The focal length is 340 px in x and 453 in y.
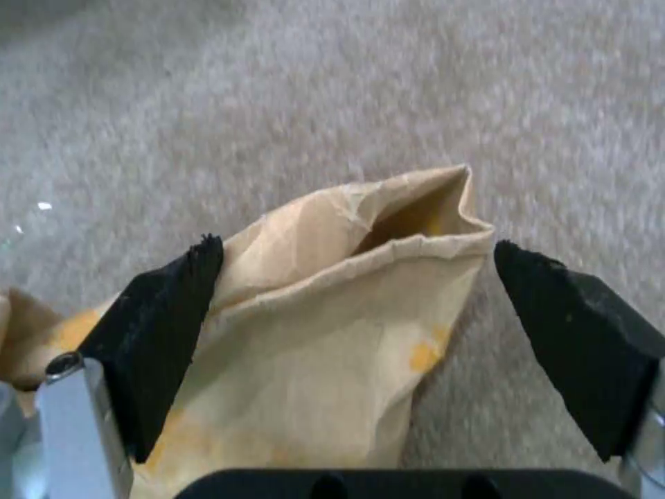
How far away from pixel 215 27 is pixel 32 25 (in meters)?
0.162

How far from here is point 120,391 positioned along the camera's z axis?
0.072 m

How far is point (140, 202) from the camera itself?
190 millimetres

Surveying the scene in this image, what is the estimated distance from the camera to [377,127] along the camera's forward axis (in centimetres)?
19.0

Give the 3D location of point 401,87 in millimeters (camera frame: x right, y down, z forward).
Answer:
(40, -72, 199)

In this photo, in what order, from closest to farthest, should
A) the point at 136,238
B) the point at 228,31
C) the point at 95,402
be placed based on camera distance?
the point at 95,402
the point at 136,238
the point at 228,31

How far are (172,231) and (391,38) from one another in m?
0.160

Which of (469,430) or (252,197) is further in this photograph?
(252,197)

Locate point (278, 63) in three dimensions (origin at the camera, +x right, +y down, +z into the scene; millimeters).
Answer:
(-36, -92, 220)

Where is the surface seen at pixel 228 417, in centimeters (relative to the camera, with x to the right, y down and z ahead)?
(-4.0, 4.7, 12.6)

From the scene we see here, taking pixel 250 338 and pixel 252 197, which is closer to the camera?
pixel 250 338

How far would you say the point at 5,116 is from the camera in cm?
23.2

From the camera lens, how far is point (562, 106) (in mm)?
181

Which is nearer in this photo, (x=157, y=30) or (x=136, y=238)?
(x=136, y=238)

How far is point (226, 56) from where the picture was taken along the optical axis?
0.750 feet

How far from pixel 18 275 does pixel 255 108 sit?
14.4 centimetres

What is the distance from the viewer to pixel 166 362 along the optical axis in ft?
0.289

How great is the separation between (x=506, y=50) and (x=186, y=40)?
21.5 centimetres

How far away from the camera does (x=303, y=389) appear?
126 mm

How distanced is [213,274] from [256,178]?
77 mm

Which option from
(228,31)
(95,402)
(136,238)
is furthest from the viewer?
(228,31)

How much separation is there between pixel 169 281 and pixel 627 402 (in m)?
0.115

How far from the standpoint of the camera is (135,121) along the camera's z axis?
0.708 ft
